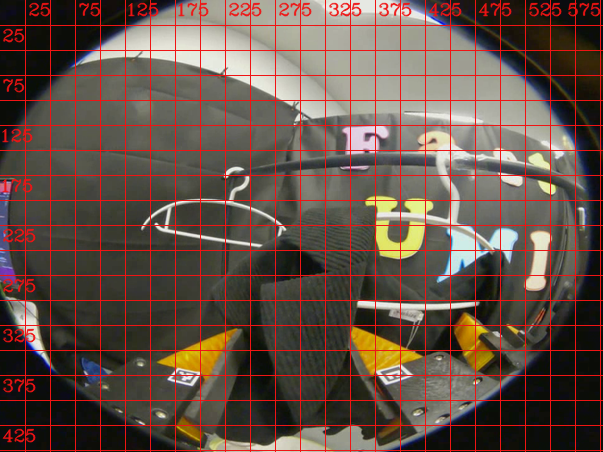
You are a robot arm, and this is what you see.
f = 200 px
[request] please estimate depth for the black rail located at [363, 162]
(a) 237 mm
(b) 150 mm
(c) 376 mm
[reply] (a) 237 mm
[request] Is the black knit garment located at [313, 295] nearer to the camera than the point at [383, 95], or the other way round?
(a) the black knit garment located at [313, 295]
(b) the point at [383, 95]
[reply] (a) the black knit garment located at [313, 295]
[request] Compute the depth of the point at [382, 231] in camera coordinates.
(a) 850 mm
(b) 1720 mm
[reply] (a) 850 mm
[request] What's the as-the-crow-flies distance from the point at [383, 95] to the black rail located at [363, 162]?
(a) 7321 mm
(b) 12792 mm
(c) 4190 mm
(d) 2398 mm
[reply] (d) 2398 mm
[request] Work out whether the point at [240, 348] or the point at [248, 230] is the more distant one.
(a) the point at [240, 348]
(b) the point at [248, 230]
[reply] (b) the point at [248, 230]
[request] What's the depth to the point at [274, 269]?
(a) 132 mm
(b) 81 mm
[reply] (a) 132 mm
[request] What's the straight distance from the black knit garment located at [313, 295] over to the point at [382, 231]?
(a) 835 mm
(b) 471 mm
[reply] (a) 835 mm
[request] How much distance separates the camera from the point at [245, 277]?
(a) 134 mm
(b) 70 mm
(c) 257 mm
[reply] (a) 134 mm
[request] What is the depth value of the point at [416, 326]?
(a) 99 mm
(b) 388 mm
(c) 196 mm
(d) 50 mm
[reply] (c) 196 mm
